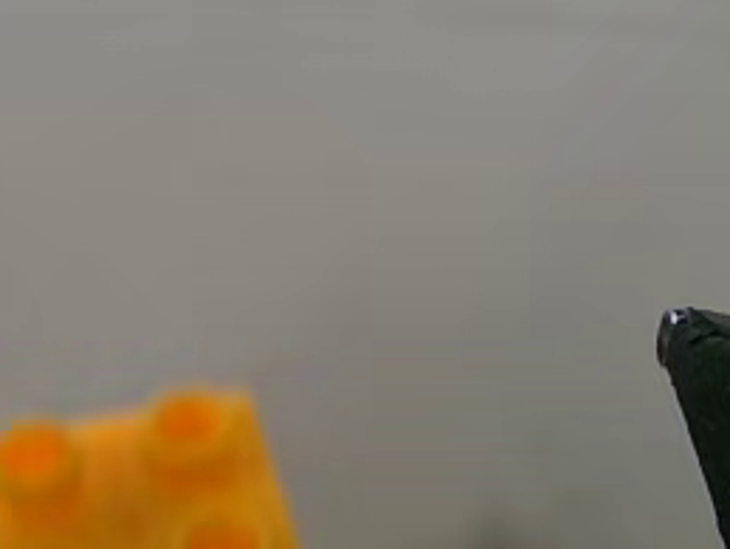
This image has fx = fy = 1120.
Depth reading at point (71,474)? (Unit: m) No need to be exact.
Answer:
~0.11 metres
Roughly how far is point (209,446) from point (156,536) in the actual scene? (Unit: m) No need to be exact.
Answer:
~0.01 metres
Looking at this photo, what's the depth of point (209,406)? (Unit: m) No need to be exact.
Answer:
~0.12 metres
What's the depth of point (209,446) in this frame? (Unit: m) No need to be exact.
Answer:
~0.12 metres
